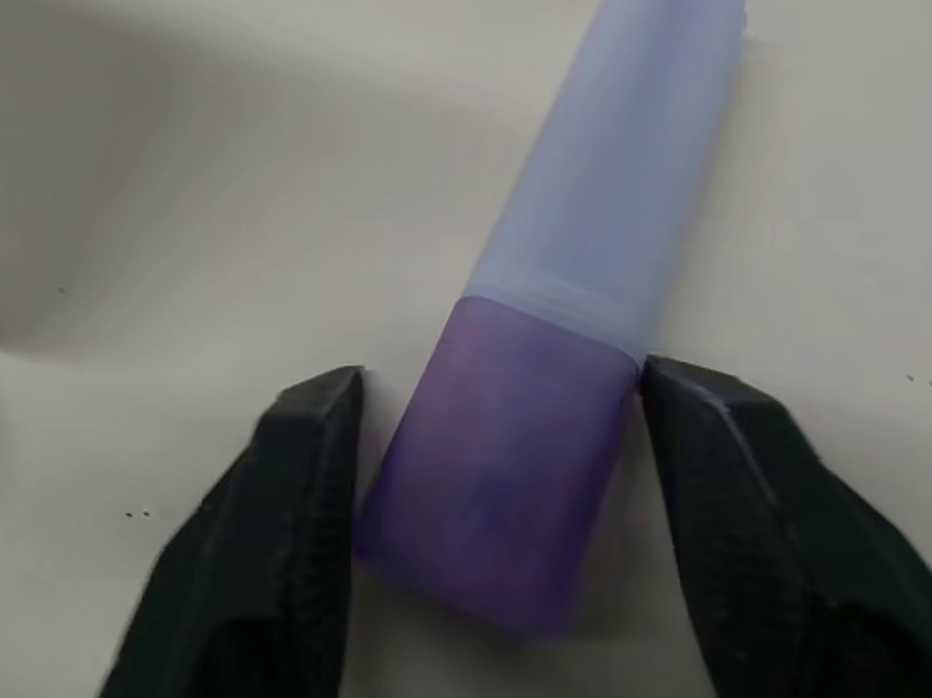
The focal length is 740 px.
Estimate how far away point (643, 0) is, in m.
0.12
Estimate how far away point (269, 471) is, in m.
0.07
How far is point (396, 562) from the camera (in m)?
0.09
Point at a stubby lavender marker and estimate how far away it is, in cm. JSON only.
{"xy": [480, 510], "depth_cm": 8.4}
